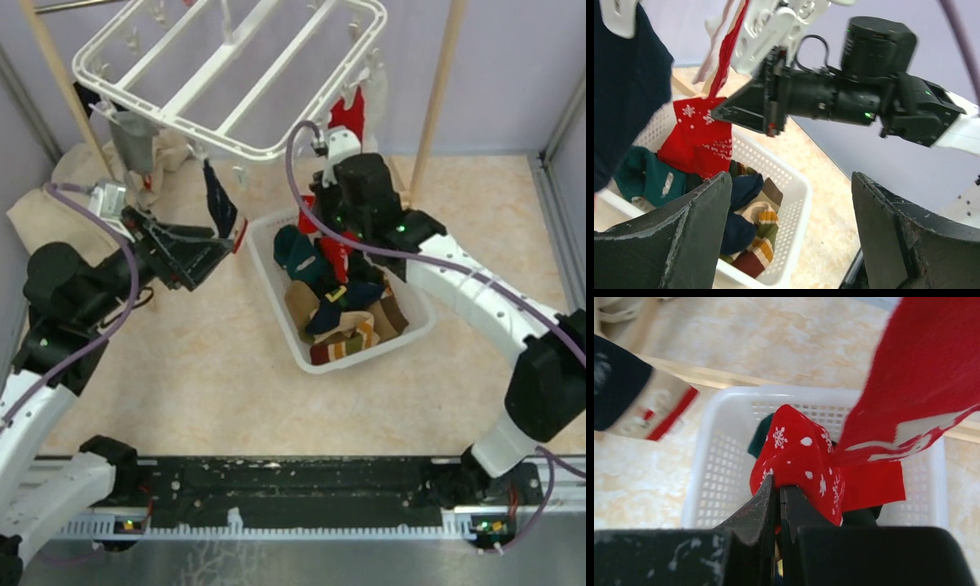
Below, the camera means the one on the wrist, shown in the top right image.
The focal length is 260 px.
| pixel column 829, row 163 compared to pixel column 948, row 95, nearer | pixel column 948, row 95 |
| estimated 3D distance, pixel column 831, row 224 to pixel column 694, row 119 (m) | 0.46 |
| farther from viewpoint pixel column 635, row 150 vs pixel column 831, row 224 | pixel column 831, row 224 |
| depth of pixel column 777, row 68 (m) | 0.28 |
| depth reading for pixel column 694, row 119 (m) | 0.37 |
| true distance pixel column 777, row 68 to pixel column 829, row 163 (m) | 0.61 |
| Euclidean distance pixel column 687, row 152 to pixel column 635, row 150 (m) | 0.09 |
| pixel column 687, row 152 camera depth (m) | 0.48 |
